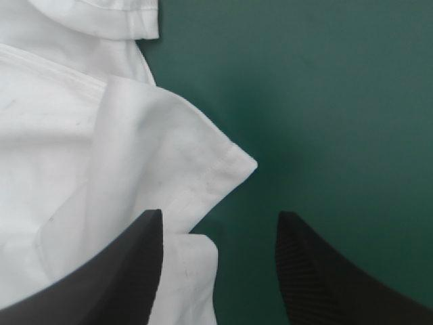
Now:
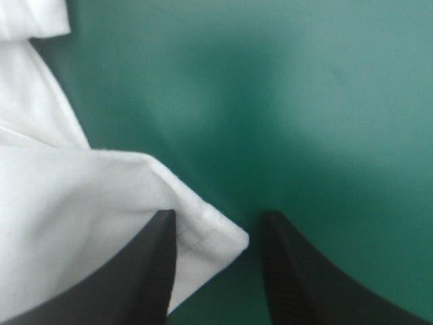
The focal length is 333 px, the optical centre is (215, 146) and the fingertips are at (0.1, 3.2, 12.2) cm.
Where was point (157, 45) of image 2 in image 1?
[205, 46]
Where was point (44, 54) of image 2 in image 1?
[142, 50]
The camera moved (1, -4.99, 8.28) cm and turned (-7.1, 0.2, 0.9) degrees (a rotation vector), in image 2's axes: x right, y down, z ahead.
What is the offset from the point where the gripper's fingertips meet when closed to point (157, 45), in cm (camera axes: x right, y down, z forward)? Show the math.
Same point in image 1: (205, 46)
Lens distortion: small
Corrected for the turn = (205, 46) rotated by (7.1, -0.2, -0.9) degrees = (201, -1)
Shift in y = -1 - 45 = -46 px
Pixels from centre = -1 - 146 = -147 px
Depth = (focal length * move down - pixels from centre * move ahead) / shift = (333 * (-4.99) - (-147) * 8.28) / (-46) = (-1661.67 - (-1217.16)) / (-46) = -444.51 / (-46) = 9.7 cm
Right of the camera = (x - centre x) * depth / focal length = (157 - 215) * 9.7 / 333 = -1.7 cm
Down from the camera = (y - centre y) * depth / focal length = (45 - 146) * 9.7 / 333 = -2.9 cm
Offset = (right, down, depth) - fingertips = (-1.7, -2.9, 9.7) - (0.1, 3.2, 12.2) = (-1.8, -6.1, -2.5) cm
Between the fingers? no
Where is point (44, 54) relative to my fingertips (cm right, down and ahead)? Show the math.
Same point in image 1: (142, 50)
Lens distortion: small
Corrected for the turn = (142, 50) rotated by (7.1, -0.2, -0.9) degrees = (136, 5)
Shift in x = 136 - 44 = 92 px
Pixels from centre = 136 - 215 = -79 px
Depth = (focal length * move right - pixels from centre * move ahead) / shift = (333 * 1 - (-79) * 8.28) / 92 = (333 - (-654.12)) / 92 = 987.12 / 92 = 10.7 cm
Right of the camera = (x - centre x) * depth / focal length = (44 - 215) * 10.7 / 333 = -5.5 cm
Down from the camera = (y - centre y) * depth / focal length = (54 - 146) * 10.7 / 333 = -3.0 cm
Offset = (right, down, depth) - fingertips = (-5.5, -3.0, 10.7) - (0.1, 3.2, 12.2) = (-5.6, -6.2, -1.5) cm
Between the fingers? no
